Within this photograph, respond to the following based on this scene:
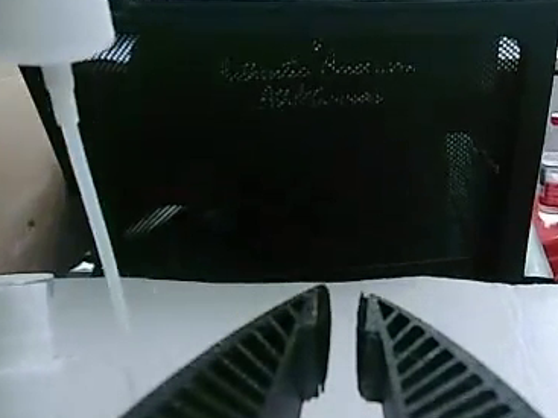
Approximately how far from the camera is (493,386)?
102 millimetres

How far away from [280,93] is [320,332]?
451 mm

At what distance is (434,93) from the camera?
549mm

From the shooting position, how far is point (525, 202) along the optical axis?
59.5cm

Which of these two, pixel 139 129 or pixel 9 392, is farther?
pixel 139 129

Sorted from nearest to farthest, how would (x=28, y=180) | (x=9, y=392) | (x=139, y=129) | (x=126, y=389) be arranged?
(x=9, y=392), (x=126, y=389), (x=139, y=129), (x=28, y=180)

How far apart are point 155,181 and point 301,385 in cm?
54.5

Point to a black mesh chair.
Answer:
(329, 119)

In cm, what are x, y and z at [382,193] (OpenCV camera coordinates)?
(9.3, -1.4, 61.6)

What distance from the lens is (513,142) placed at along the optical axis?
0.56m

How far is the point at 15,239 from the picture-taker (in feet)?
4.72

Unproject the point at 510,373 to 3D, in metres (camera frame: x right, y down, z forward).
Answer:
(0.134, 0.096, 0.389)

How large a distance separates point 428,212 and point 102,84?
0.30 metres

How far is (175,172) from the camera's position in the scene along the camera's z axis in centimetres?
64.2

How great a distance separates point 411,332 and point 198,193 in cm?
53.9

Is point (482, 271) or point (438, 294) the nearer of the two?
point (438, 294)

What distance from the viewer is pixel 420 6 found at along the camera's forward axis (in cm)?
49.5

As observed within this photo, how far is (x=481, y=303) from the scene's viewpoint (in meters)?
0.46
